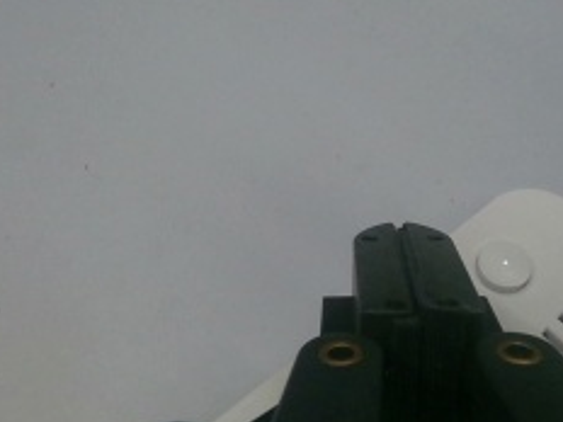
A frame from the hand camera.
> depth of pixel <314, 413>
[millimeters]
approximately 59 millimeters
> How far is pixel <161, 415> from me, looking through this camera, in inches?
approximately 5.9 inches
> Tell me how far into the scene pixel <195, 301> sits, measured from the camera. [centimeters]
approximately 17.0 centimeters
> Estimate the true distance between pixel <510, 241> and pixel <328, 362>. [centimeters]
approximately 8.7 centimeters
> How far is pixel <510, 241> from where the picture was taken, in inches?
approximately 5.3 inches
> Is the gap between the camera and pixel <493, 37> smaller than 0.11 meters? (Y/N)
N
